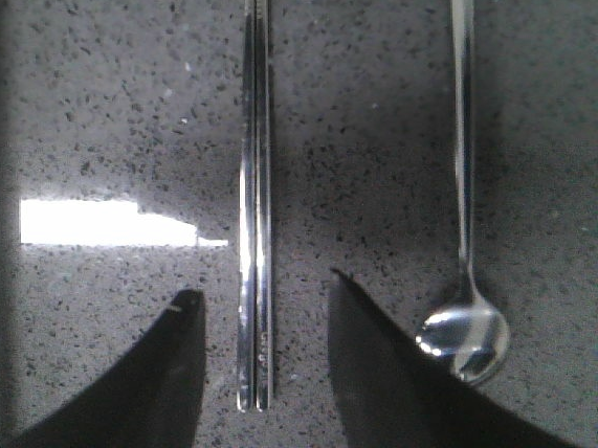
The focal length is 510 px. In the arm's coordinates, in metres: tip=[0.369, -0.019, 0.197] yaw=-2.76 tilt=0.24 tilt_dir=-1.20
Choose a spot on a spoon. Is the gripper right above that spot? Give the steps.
Spoon: at (466, 333)
Where the gripper would land: (270, 244)
Gap right in the picture: about 0.076 m
Gap up in the picture: about -0.038 m
Picture right, in the arm's axes = (cos(yaw), sin(yaw)) = (cos(-2.76), sin(-2.76)) = (-0.928, -0.372)
Picture up, in the arm's axes = (-sin(yaw), cos(yaw)) = (0.372, -0.928)
Move = gap right * picture right + gap up * picture up = 0.076 * (-0.928, -0.372) + (-0.038) * (0.372, -0.928) = (-0.085, 0.007) m
Target = tip + move = (0.369, -0.019) + (-0.085, 0.007) = (0.284, -0.012) m
Distance to move = sqrt((-0.085)^2 + 0.007^2) = 0.085 m
Lined up (within 0.02 m)? 0.085 >= 0.02, so no
